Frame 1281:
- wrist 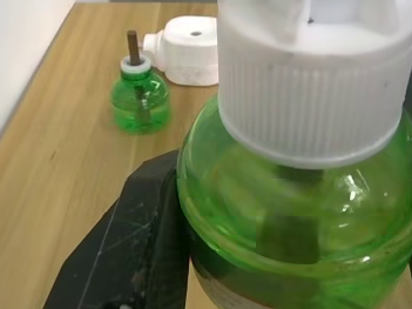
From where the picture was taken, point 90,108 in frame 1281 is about 38.2 cm away.
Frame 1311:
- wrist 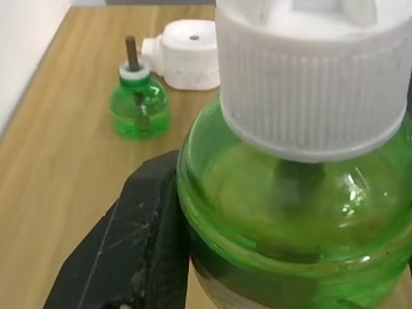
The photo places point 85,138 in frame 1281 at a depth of 35.5 cm.
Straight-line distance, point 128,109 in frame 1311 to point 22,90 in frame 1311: 12.3 cm.
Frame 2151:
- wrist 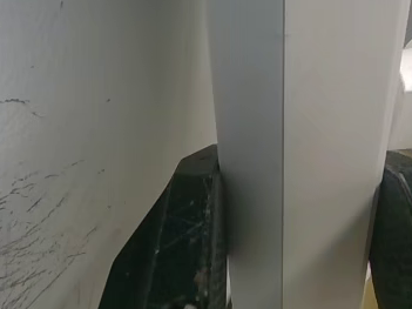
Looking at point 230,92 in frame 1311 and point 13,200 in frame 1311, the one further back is point 13,200 in frame 1311.
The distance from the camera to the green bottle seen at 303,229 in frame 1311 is 6.4 cm.
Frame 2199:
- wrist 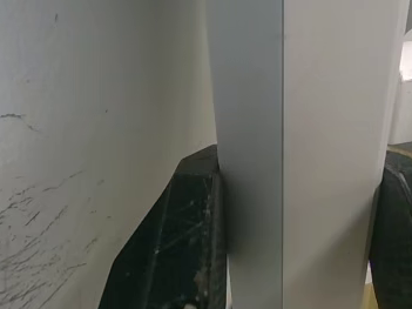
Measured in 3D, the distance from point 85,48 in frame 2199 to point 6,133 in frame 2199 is 2.4 cm.
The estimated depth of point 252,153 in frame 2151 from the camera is 7.4 cm.
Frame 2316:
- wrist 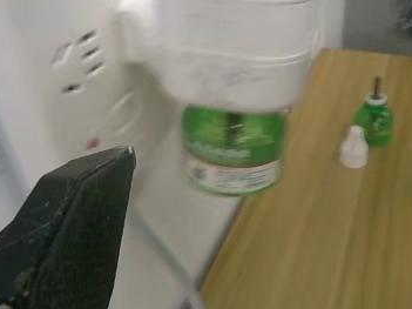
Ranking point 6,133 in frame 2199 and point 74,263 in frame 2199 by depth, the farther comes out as point 74,263 in frame 2199.
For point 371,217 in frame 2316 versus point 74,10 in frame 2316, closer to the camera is point 74,10 in frame 2316.
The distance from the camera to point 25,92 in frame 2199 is 9.1 cm.
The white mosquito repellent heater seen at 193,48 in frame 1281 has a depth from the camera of 38.2 cm.
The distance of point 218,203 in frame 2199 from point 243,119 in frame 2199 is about 1.5 cm.
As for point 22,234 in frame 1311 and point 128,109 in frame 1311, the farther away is point 128,109 in frame 1311.
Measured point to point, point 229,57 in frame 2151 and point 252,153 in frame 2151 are 1.6 cm apart.
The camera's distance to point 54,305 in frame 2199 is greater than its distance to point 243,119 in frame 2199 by 4.4 cm.
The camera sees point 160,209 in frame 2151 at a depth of 7.4 cm.
